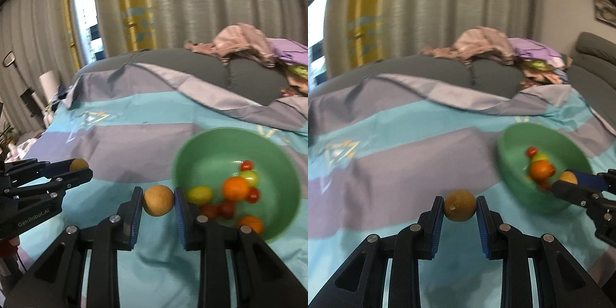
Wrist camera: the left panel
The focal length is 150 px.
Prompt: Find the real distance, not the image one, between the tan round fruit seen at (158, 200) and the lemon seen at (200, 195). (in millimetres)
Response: 119 mm

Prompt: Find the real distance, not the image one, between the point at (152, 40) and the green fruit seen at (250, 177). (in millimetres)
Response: 1038 mm

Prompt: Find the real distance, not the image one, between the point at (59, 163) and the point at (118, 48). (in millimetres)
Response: 1057 mm

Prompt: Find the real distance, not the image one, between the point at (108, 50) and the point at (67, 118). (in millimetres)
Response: 661 mm

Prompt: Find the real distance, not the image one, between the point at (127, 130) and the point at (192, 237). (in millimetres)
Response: 339 mm

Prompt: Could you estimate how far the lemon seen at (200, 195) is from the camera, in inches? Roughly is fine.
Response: 8 in

